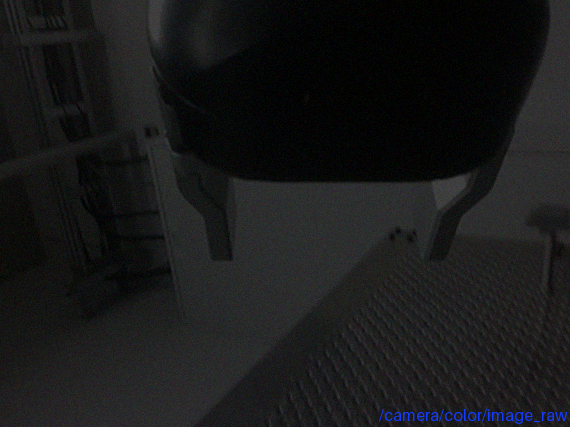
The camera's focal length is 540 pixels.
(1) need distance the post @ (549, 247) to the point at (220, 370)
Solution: 1.24 m
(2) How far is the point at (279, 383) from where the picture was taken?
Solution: 0.54 m
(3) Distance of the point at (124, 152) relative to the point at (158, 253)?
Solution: 0.43 m
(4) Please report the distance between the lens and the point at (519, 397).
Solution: 0.48 m
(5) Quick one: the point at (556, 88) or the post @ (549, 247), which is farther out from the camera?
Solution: The point at (556, 88)
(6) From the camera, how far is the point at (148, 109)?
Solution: 2.05 m
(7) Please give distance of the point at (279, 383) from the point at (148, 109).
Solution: 1.69 m
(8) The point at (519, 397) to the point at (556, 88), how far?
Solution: 1.07 m
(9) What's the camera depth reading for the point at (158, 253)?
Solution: 2.24 m
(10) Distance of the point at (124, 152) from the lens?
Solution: 2.14 m
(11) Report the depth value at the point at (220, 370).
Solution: 1.68 m
